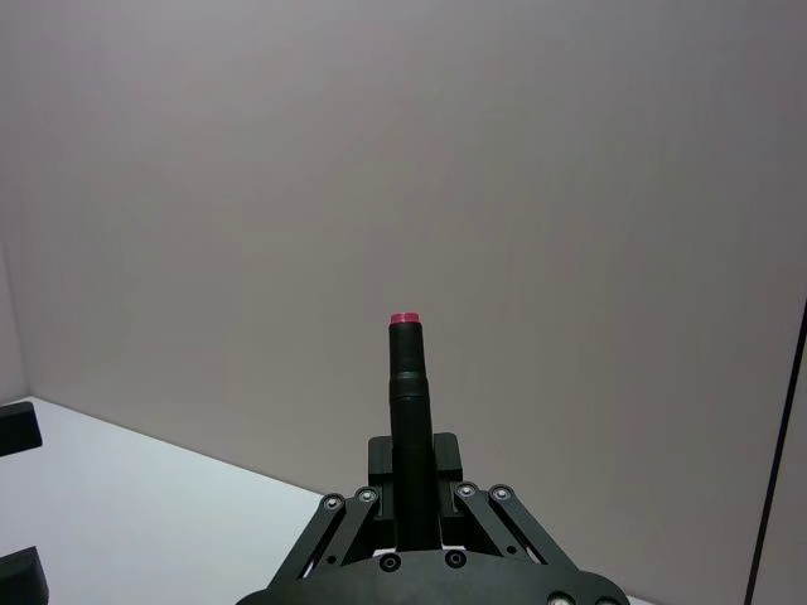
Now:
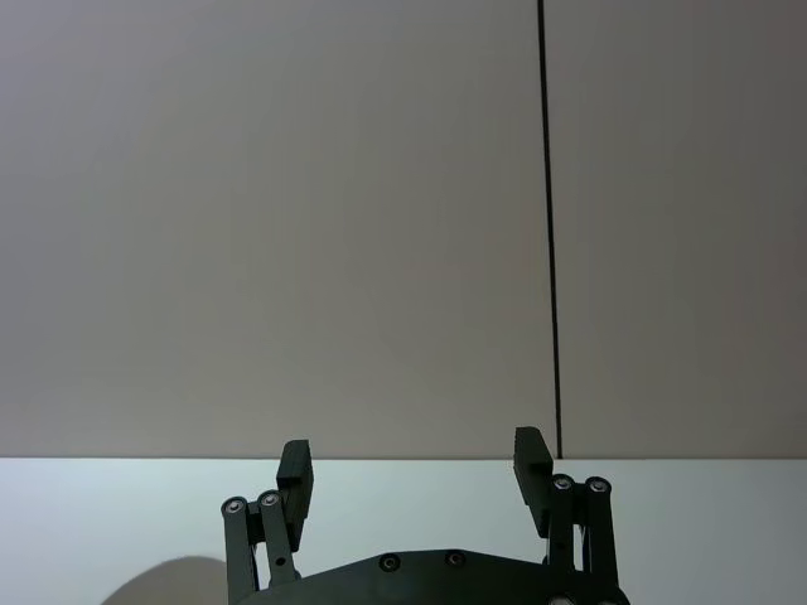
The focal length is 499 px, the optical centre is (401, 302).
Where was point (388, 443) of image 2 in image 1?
hidden
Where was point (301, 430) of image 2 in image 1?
hidden
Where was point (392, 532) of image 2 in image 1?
out of view
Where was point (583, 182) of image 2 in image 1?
out of view
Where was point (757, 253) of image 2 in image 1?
out of view
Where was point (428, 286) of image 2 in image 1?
[628, 389]
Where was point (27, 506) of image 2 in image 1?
[169, 492]
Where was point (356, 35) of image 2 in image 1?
[619, 122]
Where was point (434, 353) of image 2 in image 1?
[614, 462]
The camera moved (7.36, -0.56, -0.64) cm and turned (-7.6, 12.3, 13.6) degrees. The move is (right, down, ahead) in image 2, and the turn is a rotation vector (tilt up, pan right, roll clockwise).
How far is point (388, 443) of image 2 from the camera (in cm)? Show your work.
Same point in image 1: hidden, so can't triangulate
Depth ≈ 50.6 cm
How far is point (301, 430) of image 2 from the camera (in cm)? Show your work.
Same point in image 1: hidden, so can't triangulate
Depth ≈ 52.3 cm
